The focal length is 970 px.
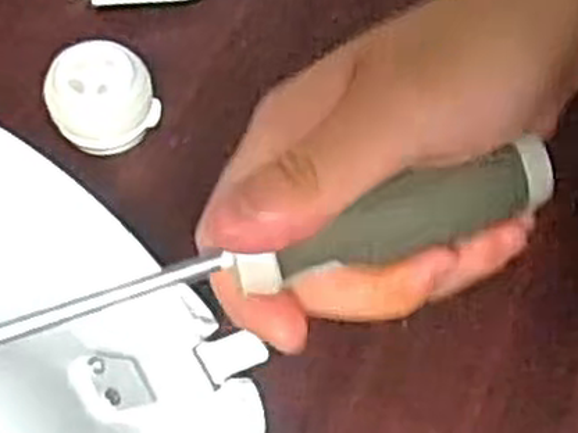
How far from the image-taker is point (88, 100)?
17.39 inches

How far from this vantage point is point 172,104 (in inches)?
18.52

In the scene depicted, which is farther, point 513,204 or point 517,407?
point 517,407

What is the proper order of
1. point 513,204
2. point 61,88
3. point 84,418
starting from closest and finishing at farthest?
1. point 513,204
2. point 84,418
3. point 61,88

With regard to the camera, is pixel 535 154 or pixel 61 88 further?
pixel 61 88

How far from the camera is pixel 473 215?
0.824ft

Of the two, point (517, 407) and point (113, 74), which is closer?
point (517, 407)

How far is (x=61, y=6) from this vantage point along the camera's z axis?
52.6cm

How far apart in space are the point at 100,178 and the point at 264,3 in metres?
0.13

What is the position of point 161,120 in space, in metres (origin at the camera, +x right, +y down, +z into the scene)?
(-0.059, -0.046, 0.466)

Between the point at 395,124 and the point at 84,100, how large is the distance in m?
0.24

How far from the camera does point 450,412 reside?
36.6 cm

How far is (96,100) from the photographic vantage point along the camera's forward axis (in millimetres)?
442

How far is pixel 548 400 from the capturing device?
35.8 cm

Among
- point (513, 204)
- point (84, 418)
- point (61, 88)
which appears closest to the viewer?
point (513, 204)

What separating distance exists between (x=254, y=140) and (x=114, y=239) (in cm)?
13.6

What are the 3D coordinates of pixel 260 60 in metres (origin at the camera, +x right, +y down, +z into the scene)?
(-0.014, -0.079, 0.490)

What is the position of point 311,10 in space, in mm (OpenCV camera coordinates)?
(13, -109, 507)

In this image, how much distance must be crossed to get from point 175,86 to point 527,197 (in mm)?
257

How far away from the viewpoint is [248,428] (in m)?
0.36

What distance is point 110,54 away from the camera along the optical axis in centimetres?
45.0

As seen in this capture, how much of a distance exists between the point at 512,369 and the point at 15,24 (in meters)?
0.33

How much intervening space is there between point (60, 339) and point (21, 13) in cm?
24.9
